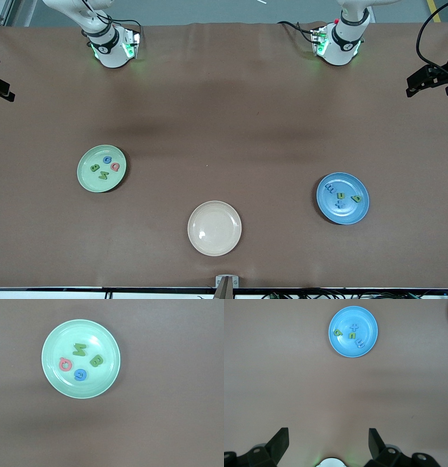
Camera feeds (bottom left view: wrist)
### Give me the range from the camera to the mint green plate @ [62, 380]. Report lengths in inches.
23.3 in

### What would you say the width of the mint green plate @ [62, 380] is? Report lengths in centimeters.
19.9 cm

